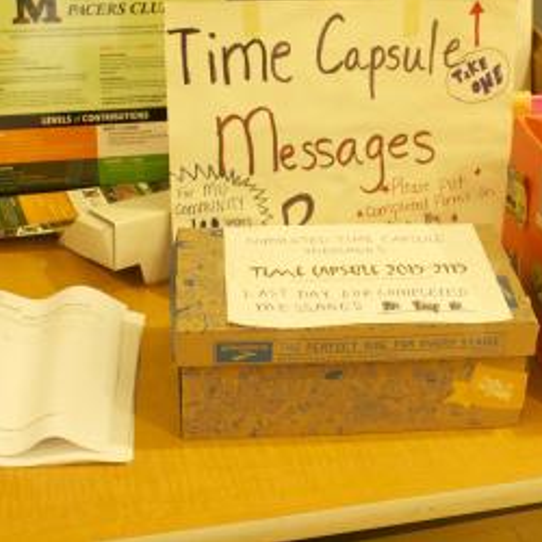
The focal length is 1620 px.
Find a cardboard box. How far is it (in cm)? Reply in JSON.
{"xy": [337, 365], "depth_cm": 153.6}
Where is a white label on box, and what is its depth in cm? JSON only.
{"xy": [358, 276], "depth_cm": 160.7}
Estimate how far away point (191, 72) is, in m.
1.67
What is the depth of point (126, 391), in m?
1.60
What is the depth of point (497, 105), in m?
1.78
